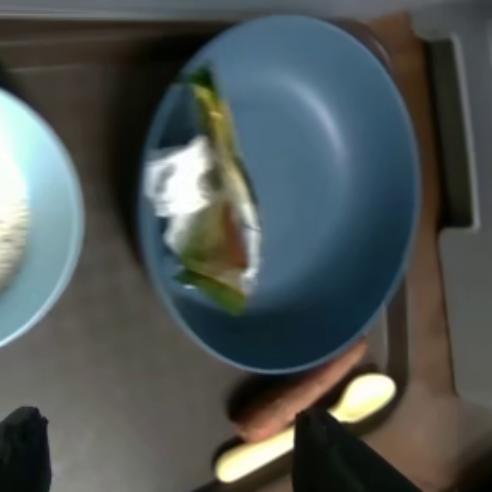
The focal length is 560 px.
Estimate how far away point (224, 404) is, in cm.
36.6
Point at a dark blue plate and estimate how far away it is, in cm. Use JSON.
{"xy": [327, 140], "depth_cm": 37.0}
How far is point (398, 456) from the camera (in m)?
0.466
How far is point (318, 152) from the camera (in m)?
0.373
